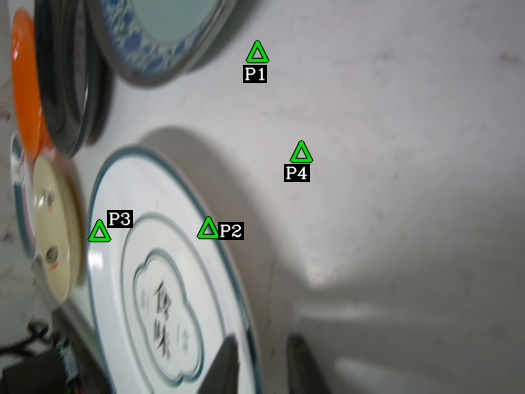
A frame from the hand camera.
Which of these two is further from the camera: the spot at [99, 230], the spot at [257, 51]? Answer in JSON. {"value": "spot at [99, 230]"}
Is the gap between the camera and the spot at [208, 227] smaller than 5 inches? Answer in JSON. {"value": true}
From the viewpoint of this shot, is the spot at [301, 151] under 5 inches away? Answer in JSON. {"value": true}
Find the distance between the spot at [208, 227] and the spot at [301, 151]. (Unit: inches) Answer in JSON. {"value_in": 1.6}
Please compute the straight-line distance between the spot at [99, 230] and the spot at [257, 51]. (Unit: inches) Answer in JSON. {"value_in": 6.5}
